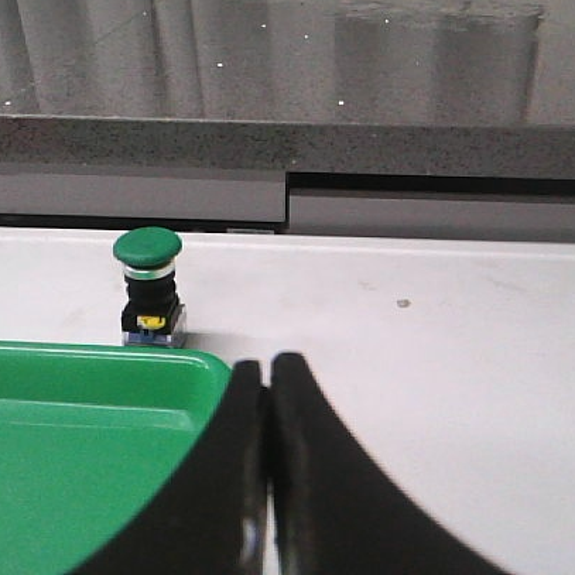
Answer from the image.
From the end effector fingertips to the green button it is 28 centimeters.
